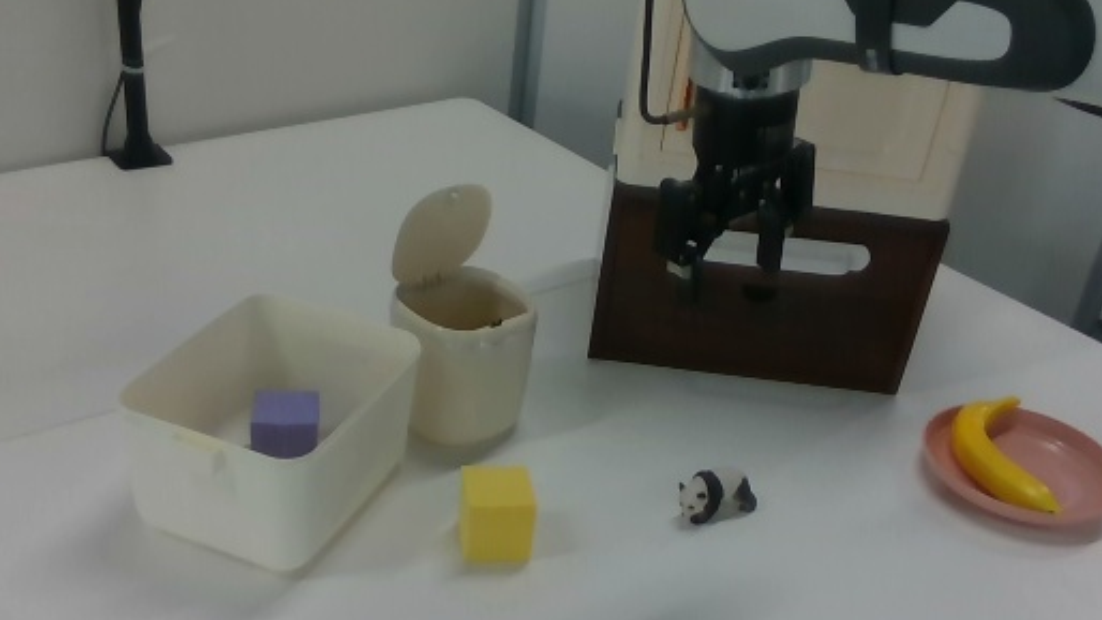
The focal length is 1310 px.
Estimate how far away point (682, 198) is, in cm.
94.5
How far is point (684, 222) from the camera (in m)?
0.957
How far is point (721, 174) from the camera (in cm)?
95.9
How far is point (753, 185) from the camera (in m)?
0.985
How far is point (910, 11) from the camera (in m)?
0.688
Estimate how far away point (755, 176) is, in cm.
98.3
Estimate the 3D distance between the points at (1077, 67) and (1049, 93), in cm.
2.4
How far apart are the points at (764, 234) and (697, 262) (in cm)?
9.3
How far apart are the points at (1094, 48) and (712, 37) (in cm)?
22.1
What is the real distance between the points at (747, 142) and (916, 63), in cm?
23.9
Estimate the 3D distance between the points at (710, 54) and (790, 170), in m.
0.146
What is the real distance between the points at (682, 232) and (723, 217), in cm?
3.7
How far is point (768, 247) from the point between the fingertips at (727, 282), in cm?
4.6
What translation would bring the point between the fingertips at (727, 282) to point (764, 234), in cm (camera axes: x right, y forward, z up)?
3.1, 1.0, 3.9
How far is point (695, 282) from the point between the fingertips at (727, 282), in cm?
5.3
